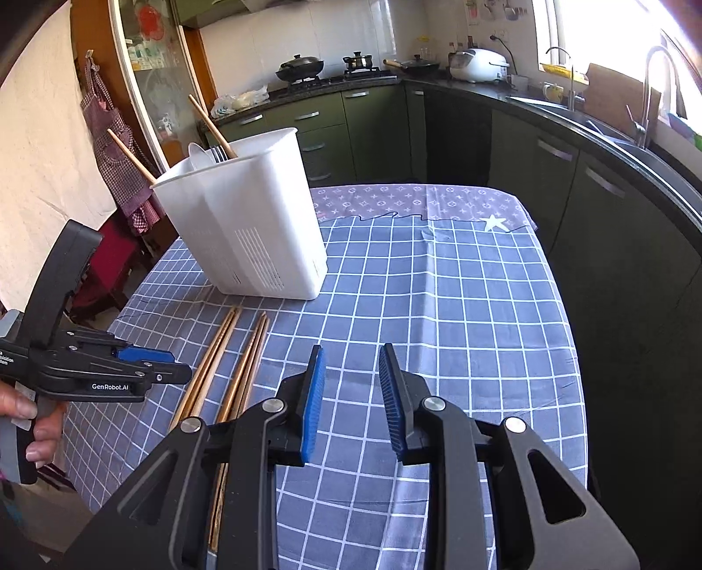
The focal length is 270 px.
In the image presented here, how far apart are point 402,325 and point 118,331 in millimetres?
408

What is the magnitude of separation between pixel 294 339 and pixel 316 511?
154mm

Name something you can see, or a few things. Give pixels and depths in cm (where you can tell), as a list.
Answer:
- chopsticks (214, 366): 23.5 cm
- holder (246, 219): 20.1 cm
- table (439, 285): 26.0 cm
- red chair (110, 263)

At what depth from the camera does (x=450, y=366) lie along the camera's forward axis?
0.203 meters

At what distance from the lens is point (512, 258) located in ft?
0.879

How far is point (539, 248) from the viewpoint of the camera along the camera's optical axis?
26.9cm

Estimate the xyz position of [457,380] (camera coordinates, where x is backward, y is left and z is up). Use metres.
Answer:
(-0.193, -0.086, -0.072)

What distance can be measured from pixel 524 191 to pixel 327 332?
2.707ft

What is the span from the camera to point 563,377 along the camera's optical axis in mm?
167

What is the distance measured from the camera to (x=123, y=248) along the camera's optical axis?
1.063m

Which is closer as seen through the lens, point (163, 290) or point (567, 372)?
point (567, 372)

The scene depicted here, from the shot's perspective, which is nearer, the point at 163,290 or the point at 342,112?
the point at 163,290

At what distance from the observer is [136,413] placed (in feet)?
0.674

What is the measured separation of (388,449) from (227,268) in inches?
8.89

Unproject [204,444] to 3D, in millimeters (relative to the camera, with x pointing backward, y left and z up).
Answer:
(-62, 42, -46)

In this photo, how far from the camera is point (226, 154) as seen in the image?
21.3 centimetres

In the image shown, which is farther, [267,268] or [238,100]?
[238,100]

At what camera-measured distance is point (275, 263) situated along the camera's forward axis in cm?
23.7
